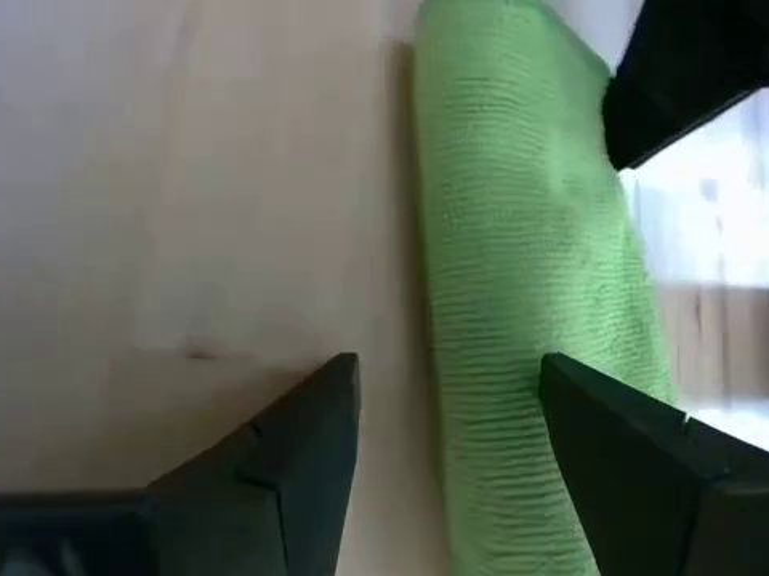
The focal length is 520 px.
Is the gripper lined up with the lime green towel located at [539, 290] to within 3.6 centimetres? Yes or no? Yes
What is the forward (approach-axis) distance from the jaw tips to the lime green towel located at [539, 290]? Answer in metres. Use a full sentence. Counting only the direction the gripper points, the lime green towel located at [539, 290] is ahead of the jaw tips by 0.010 metres.
